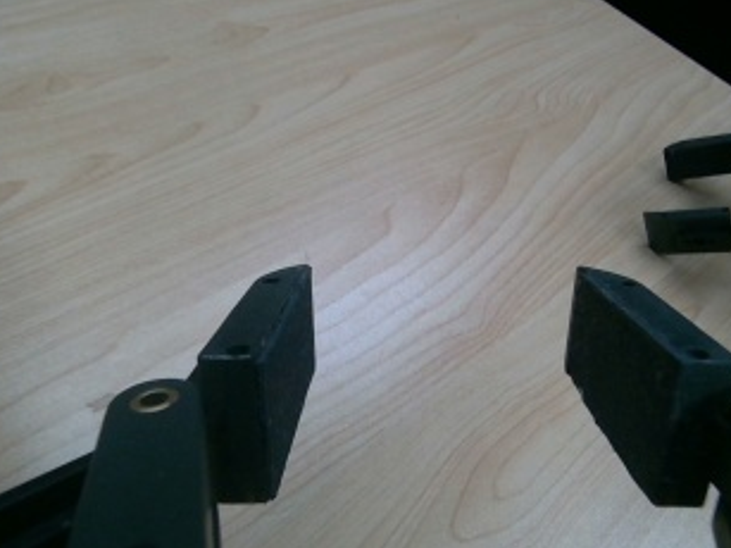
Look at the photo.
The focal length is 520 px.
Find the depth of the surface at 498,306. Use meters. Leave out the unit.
0.233
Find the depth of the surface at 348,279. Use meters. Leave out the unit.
0.229
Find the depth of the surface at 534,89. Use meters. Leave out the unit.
0.339
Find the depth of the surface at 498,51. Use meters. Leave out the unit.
0.359
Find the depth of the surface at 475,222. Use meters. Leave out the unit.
0.260
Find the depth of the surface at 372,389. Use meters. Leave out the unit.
0.201
